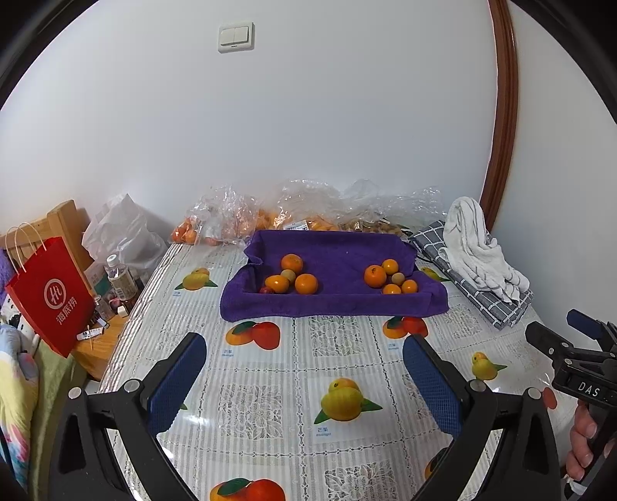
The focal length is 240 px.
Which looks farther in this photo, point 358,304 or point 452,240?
point 452,240

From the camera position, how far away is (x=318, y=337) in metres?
0.347

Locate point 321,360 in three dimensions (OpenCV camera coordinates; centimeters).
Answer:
(2.4, 13.0, 31.4)

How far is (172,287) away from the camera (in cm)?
41.2

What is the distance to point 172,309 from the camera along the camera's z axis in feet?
1.211

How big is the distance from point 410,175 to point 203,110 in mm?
587

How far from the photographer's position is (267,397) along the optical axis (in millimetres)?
264

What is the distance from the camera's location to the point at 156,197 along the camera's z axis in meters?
0.591

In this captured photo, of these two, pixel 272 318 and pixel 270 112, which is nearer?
pixel 272 318

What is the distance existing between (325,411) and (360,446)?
64 mm

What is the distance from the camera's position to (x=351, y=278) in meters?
0.450

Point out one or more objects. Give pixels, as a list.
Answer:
- red paper bag (46, 293)

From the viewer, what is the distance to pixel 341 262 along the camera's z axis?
489mm

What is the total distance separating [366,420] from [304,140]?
590mm

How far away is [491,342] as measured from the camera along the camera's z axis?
320mm

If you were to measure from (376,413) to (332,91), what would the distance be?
0.648m

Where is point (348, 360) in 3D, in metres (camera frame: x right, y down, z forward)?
(0.061, 0.132, 0.314)

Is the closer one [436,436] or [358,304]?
[436,436]
